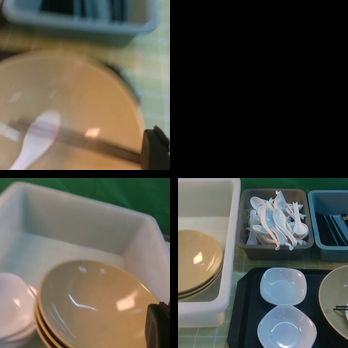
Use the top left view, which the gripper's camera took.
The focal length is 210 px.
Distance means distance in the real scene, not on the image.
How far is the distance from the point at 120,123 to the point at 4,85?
0.525 feet

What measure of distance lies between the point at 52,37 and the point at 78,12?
0.231ft

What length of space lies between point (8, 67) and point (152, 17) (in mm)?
212

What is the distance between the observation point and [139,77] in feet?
1.20

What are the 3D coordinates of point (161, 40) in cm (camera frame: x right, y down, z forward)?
(14.4, -8.4, 39.7)

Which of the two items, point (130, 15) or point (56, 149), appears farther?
point (130, 15)

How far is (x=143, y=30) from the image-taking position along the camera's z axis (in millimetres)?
299

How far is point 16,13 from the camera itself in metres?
0.32

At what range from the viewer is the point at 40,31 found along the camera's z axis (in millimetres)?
398

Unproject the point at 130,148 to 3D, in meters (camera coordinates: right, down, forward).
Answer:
(0.054, 0.076, 0.253)

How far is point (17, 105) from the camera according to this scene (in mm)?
311

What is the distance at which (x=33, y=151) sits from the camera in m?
0.32

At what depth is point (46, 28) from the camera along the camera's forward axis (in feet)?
1.18

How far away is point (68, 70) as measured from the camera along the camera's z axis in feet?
0.94

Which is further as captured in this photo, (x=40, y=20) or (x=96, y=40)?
(x=96, y=40)

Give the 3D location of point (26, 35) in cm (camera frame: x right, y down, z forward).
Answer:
(-10.9, -9.2, 40.8)

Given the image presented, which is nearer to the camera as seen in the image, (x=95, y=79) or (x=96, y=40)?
(x=95, y=79)

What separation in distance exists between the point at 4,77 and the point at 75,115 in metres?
0.11

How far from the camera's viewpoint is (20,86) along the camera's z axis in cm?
30.0

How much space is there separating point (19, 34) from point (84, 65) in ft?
0.62

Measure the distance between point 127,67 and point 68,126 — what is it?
14.7cm
